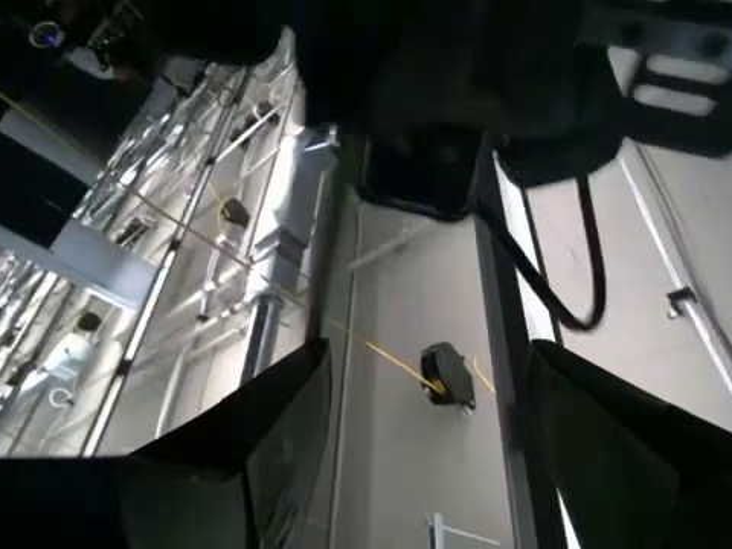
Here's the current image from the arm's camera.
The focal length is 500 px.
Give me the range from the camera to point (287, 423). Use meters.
About 0.07 m.
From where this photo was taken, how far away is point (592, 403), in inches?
About 3 in.
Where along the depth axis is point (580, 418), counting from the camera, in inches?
About 3 in.
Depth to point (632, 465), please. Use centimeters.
About 7 cm.
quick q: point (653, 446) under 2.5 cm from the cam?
No.
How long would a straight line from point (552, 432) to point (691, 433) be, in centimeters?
About 3 cm.
